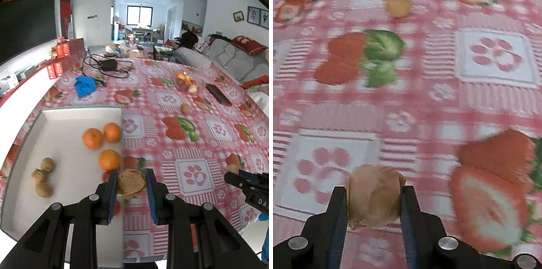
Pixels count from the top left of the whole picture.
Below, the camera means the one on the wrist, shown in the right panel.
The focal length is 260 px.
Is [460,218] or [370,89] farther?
[370,89]

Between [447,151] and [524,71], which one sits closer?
[447,151]

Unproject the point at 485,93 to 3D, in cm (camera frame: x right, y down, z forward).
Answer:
(6.1, -3.1, 19.2)

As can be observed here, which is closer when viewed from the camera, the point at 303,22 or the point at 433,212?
the point at 433,212

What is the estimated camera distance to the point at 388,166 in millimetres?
172

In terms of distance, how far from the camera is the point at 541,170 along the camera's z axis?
157 mm

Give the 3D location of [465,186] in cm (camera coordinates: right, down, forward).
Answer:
(3.7, 3.2, 15.8)

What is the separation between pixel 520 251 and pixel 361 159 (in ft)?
0.400

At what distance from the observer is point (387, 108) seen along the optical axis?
0.197 meters

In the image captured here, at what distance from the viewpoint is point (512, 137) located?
171 mm

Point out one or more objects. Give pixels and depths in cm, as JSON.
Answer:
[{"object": "cloth", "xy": [497, 91], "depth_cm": 19.2}]

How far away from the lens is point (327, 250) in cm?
7.1

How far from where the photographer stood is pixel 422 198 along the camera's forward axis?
15.8cm

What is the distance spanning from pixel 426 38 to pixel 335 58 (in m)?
0.089

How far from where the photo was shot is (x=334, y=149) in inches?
7.29

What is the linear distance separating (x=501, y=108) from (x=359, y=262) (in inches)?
5.66

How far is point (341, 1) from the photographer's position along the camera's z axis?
29.6 cm

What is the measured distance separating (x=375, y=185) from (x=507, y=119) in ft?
0.374
